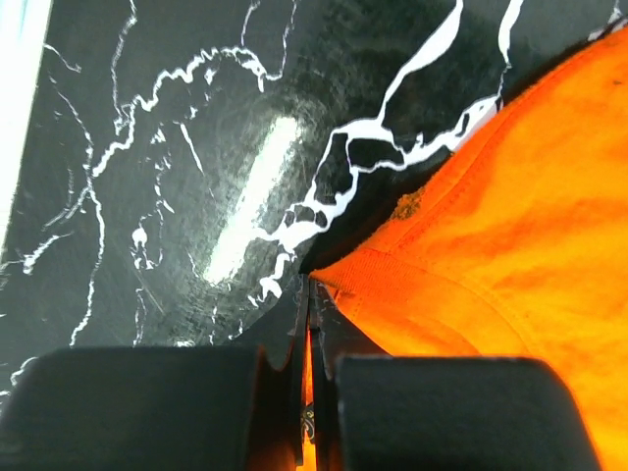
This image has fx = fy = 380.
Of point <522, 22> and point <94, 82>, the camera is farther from point <94, 82>.
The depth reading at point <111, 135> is 13.9 cm.
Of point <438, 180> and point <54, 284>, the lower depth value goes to point <438, 180>.
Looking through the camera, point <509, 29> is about 11.3 cm away.
